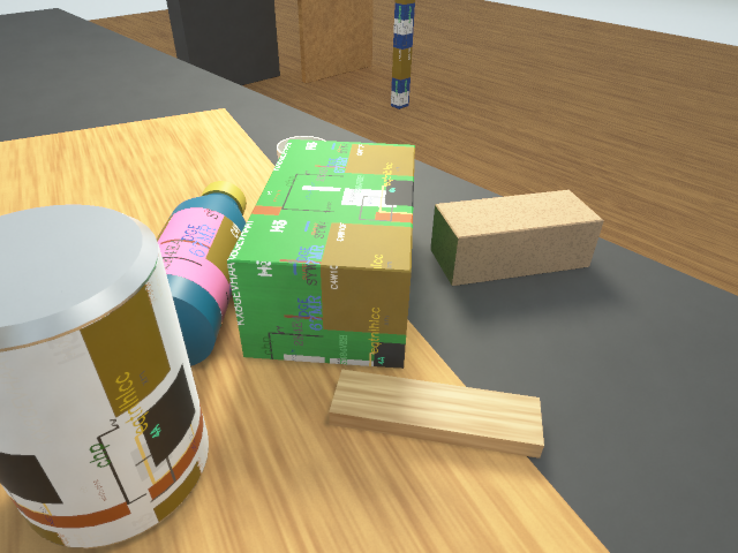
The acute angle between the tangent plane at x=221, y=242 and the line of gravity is 42 deg.
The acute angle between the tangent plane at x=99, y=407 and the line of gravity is 0 deg.
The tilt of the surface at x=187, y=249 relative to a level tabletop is 13 deg.
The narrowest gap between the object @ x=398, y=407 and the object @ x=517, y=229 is 9.0cm.
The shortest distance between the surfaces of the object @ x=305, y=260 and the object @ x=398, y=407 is 1.1cm.
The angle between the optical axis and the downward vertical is 53 deg.
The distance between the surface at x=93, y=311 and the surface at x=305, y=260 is 10.9cm.
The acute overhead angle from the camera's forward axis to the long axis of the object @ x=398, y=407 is 80 deg.
